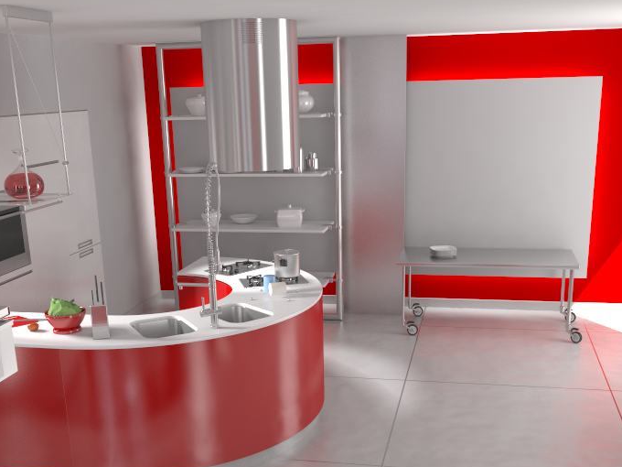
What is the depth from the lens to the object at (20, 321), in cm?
486.8
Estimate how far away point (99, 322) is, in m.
4.48
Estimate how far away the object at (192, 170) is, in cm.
766.6
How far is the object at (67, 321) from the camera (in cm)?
464.3
